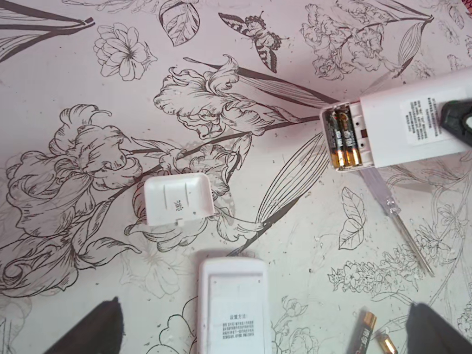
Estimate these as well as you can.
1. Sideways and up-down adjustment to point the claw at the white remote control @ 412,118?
11.0 cm right and 0.3 cm up
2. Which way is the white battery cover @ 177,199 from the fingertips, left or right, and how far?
6.9 cm left
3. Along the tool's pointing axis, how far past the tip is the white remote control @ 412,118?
Approximately 14.5 cm
